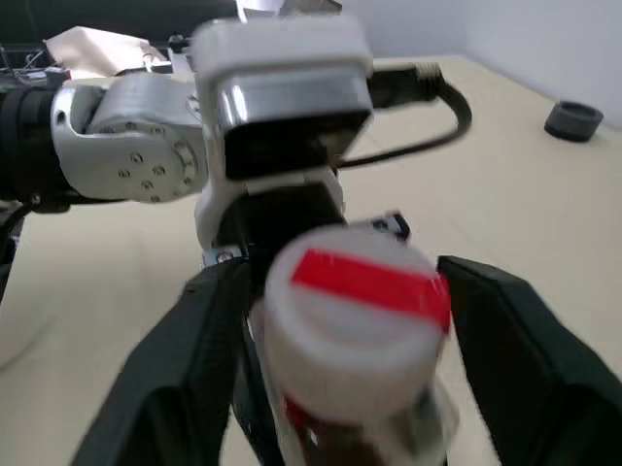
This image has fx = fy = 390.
If I drew a straight line from the spot at (338, 316) to the spot at (326, 266), how long would it be? (in inches)
0.5 inches
whether the frosty white cap at (354, 325) is farther from the viewer than the spot at (86, 172)
(Y/N)
N
The spot at (203, 295) is how far from the camera? (in inches)
3.1 inches
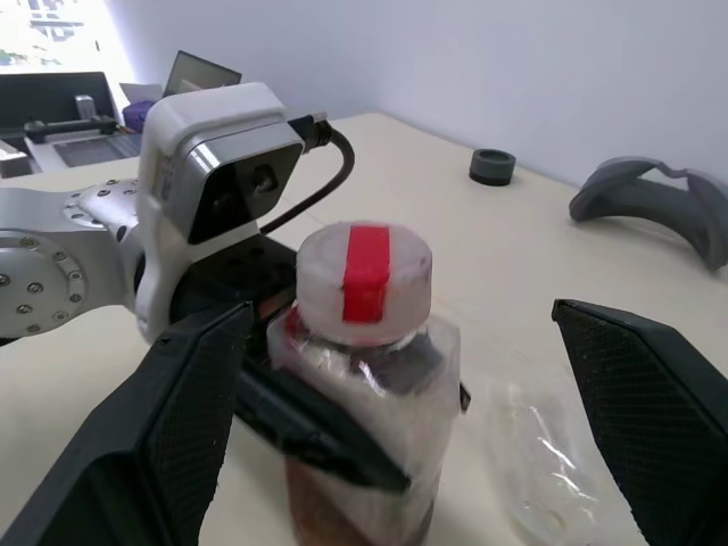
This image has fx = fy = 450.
If I drew a straight line from the spot at (312, 365) to the spot at (59, 209), how long would it be? (in inches)
6.1 inches
whether the spot at (140, 403) is farther from the viewer than the spot at (312, 365)
(Y/N)
N
The spot at (597, 391) is how far from the camera? (in inches)
3.4 inches
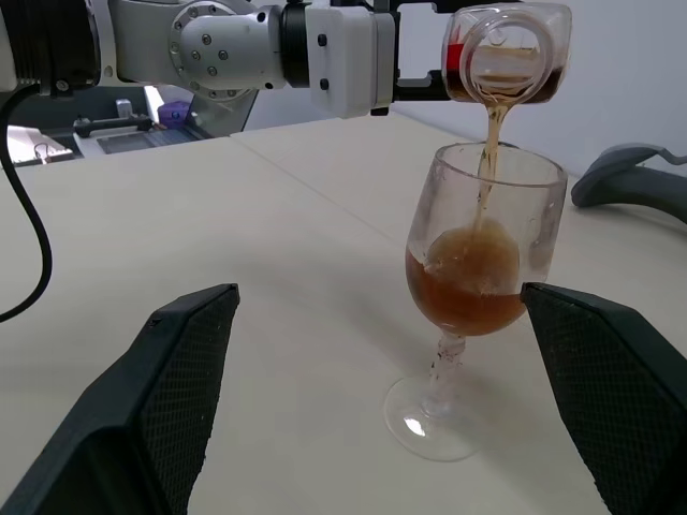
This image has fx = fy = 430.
If I drew a straight line from the spot at (350, 349) to the spot at (458, 336), how long would it be? (in inches)
4.6 inches
whether the spot at (350, 349) is farther from the viewer than the spot at (458, 336)
(Y/N)
Y
The spot at (222, 270) is how far from the camera? (in inches)
15.8 inches
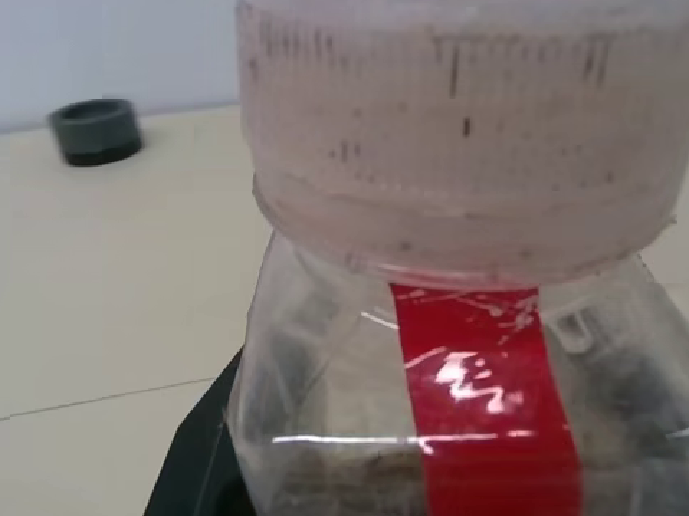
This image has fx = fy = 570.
If I drew a straight line from the spot at (186, 430) to the spot at (112, 155), how long would it be? (in inches)
16.9 inches
whether the spot at (337, 401) is farther from the viewer than the spot at (65, 108)
(Y/N)
N
The spot at (227, 470) is how far from the camera? (in inches)
2.6 inches
